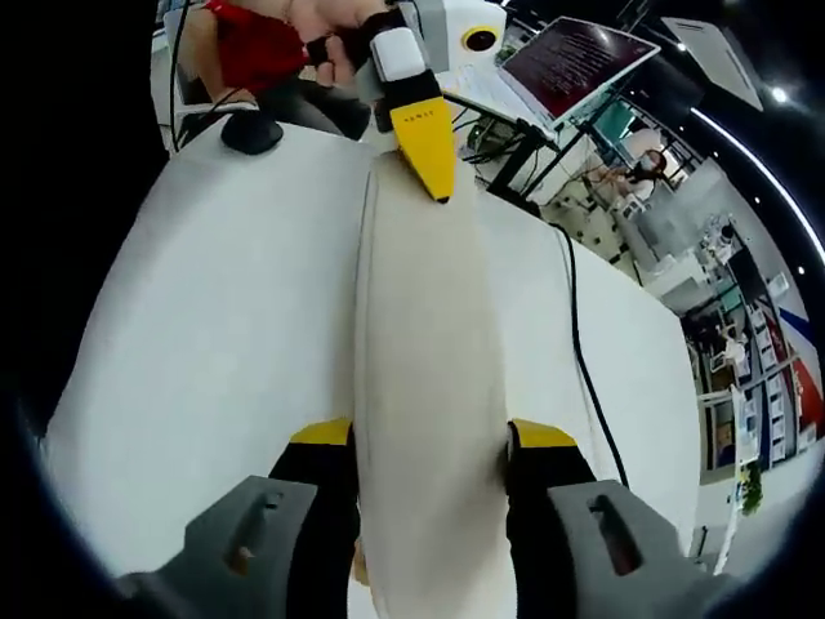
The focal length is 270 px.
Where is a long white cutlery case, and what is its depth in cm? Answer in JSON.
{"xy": [428, 335], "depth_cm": 10.2}
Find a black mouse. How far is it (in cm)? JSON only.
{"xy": [252, 129], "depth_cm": 22.4}
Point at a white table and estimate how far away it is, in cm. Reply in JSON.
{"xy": [232, 323], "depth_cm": 16.1}
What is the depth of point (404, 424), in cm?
8.9
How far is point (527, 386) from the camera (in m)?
0.237
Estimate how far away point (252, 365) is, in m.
0.155
